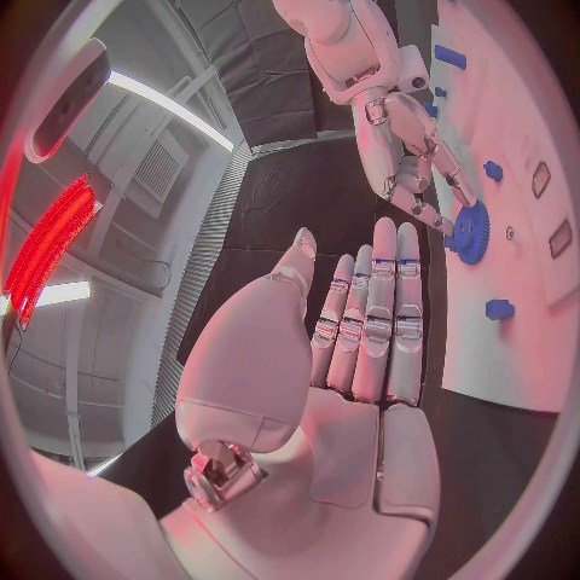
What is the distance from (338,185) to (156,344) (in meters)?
2.000

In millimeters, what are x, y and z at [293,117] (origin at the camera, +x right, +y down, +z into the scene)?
(4, -986, 927)

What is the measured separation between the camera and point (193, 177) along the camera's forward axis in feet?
5.750

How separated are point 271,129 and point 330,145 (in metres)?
0.471

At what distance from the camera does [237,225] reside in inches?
45.41

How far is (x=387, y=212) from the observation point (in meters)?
0.704

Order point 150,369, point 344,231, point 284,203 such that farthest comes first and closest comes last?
point 150,369 → point 284,203 → point 344,231

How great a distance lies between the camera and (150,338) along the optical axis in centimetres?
140.5

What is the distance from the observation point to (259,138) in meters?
1.118

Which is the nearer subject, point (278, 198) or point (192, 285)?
point (278, 198)

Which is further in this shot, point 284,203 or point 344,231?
point 284,203

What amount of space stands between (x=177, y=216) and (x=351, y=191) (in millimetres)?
1924

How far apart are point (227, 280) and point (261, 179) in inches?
26.82

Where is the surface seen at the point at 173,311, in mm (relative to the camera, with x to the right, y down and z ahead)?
(-1172, 156, 1374)

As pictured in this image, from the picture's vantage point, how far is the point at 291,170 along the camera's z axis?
1.046 m

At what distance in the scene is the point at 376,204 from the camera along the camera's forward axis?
2.413 ft

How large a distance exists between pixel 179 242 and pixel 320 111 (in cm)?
172.7

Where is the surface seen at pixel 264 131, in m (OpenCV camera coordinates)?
(-0.223, -1.008, 1.056)

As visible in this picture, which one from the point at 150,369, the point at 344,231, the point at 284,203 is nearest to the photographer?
the point at 344,231

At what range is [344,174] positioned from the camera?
2.798 feet

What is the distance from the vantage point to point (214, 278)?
1104mm

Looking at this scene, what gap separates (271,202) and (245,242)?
0.908 feet

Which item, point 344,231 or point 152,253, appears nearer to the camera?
point 344,231
